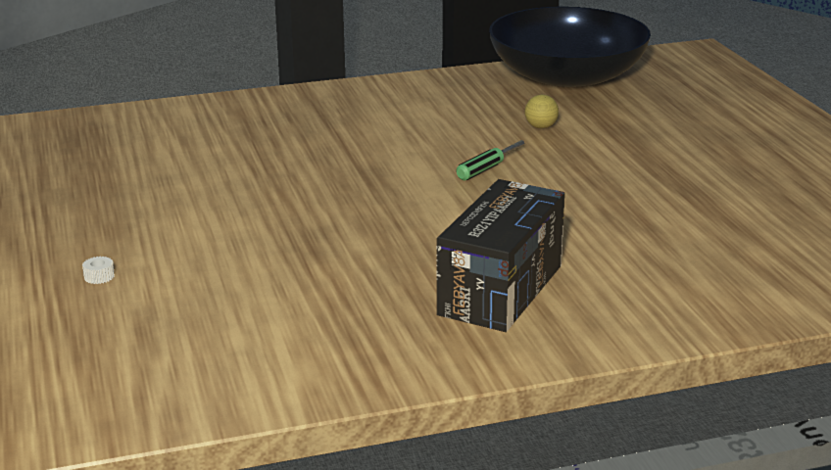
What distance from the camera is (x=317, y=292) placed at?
3.799 feet

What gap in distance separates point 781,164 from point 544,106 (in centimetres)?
26.2

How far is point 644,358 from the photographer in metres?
1.059

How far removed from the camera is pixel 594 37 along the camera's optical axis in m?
1.688

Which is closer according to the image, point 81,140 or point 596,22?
point 81,140

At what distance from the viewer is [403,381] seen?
103.2 cm

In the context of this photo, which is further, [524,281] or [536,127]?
[536,127]

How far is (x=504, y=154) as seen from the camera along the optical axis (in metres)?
1.401

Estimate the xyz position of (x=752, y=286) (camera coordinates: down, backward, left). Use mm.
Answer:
(45, -1163, -296)

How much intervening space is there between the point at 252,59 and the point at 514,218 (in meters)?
3.293

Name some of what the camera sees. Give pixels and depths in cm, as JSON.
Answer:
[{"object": "bowl", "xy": [568, 40], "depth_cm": 169.4}, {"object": "box", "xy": [500, 254], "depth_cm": 106.5}]

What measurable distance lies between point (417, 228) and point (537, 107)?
272 millimetres

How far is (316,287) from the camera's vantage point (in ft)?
3.825

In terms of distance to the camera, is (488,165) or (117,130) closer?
(488,165)

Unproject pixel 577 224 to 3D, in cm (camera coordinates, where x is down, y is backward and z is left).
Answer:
(-1.0, -127.2, -15.6)

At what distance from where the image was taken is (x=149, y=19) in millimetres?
4682

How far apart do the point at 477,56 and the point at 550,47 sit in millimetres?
1575

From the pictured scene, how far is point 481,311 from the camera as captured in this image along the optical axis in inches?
43.21
